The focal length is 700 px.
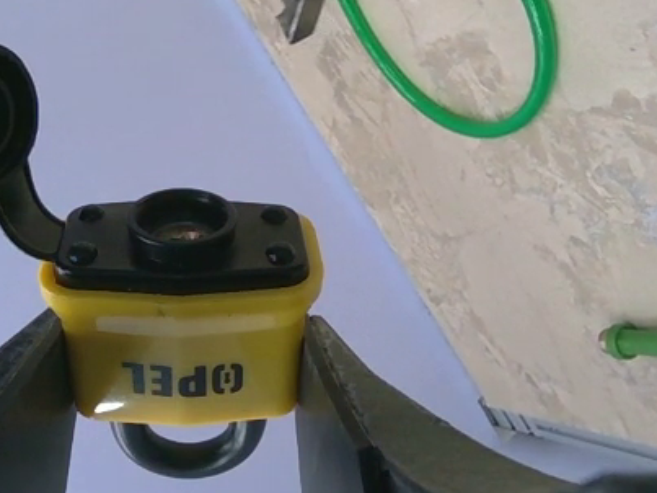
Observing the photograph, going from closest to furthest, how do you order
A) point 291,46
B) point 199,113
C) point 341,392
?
1. point 341,392
2. point 291,46
3. point 199,113

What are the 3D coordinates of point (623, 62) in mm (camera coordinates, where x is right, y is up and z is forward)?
(174, 110, 440)

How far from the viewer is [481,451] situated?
0.083m

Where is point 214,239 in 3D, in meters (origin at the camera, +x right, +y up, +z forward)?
(-0.020, 0.001, 0.118)

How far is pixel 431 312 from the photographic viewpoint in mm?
825

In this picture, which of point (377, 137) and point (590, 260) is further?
point (377, 137)

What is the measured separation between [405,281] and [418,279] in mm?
53

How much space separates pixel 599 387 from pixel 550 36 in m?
0.338

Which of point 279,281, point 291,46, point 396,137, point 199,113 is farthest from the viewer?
point 199,113

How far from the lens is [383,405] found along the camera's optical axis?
96mm

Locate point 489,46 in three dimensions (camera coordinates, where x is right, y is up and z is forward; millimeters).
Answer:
(113, 142, 512)

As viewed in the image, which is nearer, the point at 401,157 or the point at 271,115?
the point at 401,157

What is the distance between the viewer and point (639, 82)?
44.1 cm

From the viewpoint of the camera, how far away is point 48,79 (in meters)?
0.692

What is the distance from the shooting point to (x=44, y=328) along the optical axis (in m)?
0.118

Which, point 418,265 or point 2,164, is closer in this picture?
point 2,164

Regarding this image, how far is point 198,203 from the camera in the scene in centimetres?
12.9

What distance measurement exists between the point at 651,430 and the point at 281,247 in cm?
60.4

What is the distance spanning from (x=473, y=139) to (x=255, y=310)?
0.497 m

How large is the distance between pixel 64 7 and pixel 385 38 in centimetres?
35.6

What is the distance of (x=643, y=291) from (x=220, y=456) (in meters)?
0.468

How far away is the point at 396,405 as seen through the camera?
97 millimetres

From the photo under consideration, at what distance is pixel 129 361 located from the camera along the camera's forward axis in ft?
0.393
